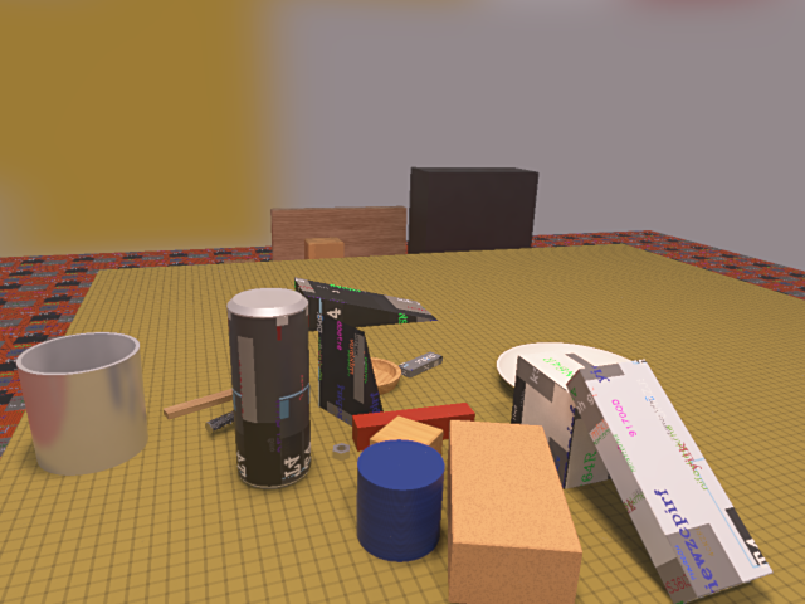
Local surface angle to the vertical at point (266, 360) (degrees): 0
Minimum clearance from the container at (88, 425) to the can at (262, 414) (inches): 3
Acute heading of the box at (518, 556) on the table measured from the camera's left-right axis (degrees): 86
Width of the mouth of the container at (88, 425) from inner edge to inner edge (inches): 3
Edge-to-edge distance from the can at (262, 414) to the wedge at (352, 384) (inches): 2
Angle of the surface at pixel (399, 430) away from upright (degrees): 90
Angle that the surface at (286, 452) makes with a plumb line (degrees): 0
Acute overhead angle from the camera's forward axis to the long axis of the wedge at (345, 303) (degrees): 71
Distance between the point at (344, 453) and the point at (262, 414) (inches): 3
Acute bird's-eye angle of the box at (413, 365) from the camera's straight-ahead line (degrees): 41
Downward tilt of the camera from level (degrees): 18
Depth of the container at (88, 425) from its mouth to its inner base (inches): 3
